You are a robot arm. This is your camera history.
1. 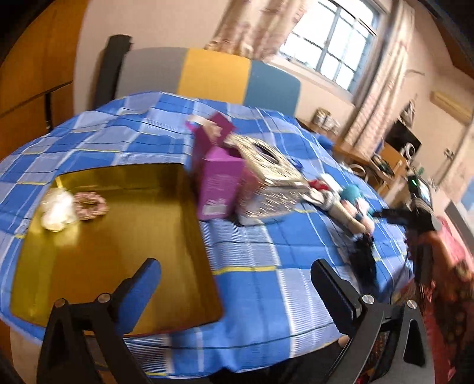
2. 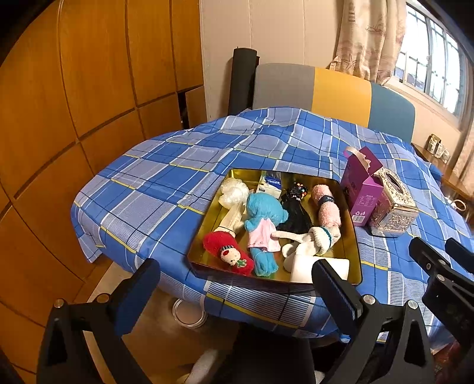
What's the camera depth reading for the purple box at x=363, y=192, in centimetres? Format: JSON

{"estimate_cm": 29.6}

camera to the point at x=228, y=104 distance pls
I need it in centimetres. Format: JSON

{"estimate_cm": 138.5}

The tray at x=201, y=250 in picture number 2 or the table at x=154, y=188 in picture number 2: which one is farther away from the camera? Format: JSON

{"estimate": "table"}

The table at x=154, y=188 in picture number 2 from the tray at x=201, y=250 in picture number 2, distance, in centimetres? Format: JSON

{"estimate_cm": 27.8}

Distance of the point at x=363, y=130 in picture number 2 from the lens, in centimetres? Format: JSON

{"estimate_cm": 79.3}

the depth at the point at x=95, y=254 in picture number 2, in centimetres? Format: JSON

{"estimate_cm": 61.9}

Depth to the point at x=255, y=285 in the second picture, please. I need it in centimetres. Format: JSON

{"estimate_cm": 25.5}

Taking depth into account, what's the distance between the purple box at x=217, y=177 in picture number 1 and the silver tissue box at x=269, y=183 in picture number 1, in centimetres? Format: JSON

{"estimate_cm": 7.7}

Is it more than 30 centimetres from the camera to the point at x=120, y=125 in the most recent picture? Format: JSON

{"estimate": true}

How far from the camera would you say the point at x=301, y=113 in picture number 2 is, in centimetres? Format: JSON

{"estimate_cm": 77.4}

